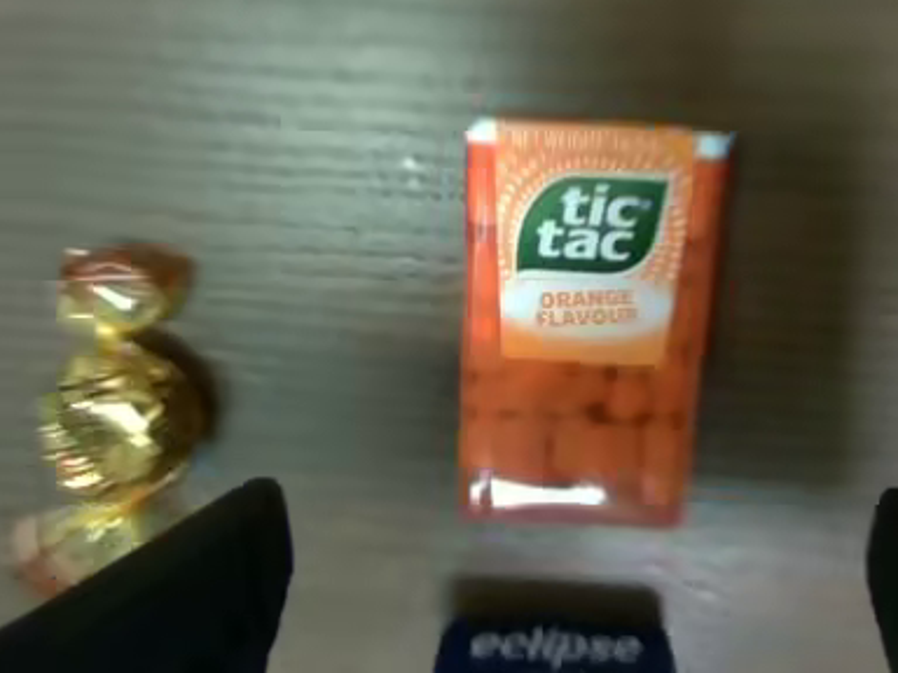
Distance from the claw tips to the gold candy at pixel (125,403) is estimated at 0.079 m.
